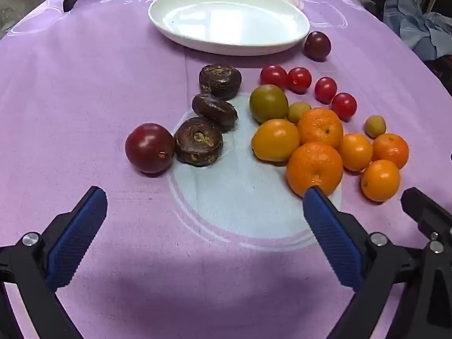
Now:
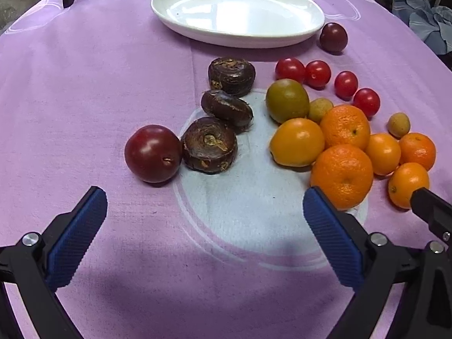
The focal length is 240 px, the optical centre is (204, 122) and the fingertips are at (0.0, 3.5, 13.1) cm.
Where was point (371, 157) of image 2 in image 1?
[342, 153]
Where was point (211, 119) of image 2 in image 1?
[200, 119]
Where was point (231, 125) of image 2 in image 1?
[217, 124]
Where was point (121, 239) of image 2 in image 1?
[121, 223]
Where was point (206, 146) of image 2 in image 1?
[195, 142]
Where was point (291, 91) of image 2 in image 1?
[271, 95]
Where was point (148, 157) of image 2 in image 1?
[145, 150]
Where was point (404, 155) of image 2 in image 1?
[376, 153]
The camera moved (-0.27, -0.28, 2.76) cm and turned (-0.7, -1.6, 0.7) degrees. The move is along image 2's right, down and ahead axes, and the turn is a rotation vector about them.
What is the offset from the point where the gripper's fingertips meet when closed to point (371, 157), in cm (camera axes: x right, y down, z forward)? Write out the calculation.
In image 1: (342, 153)
Lens distortion: too large to triangulate
Depth by eye ≈ 15.7 cm
Right of the camera ≈ 13.4 cm
Down from the camera ≈ 2.8 cm
From the fingertips = (right, down, depth) − fingertips = (13.4, 2.8, 15.7) − (0.0, 3.5, 13.1) = (13.4, -0.7, 2.6) cm
Between the fingers? no
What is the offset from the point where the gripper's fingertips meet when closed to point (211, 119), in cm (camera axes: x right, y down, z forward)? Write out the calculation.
In image 1: (200, 119)
Lens distortion: small
With the camera's turn undone = (200, 119) rotated by (0.7, 1.6, -0.7) degrees = (207, 116)
Disparity in x = 207 − 211 = -4 px, too small to triangulate
Depth by eye ≈ 18.0 cm
Right of the camera = (x − centre x) × depth ÷ focal length = (211 − 204) × 18.0 ÷ 240 = 0.5 cm
Down from the camera = (y − centre y) × depth ÷ focal length = (119 − 122) × 18.0 ÷ 240 = -0.2 cm
From the fingertips = (right, down, depth) − fingertips = (0.5, -0.2, 18.0) − (0.0, 3.5, 13.1) = (0.5, -3.7, 4.9) cm
Between the fingers? no
